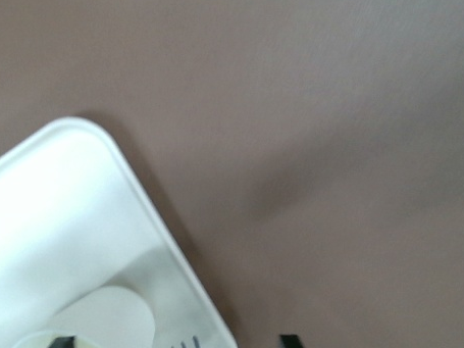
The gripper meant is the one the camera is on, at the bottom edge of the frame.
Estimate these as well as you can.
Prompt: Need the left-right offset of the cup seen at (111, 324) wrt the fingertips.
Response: 4.2 cm left.

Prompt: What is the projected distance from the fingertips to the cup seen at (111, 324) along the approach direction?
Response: About 6.3 cm.

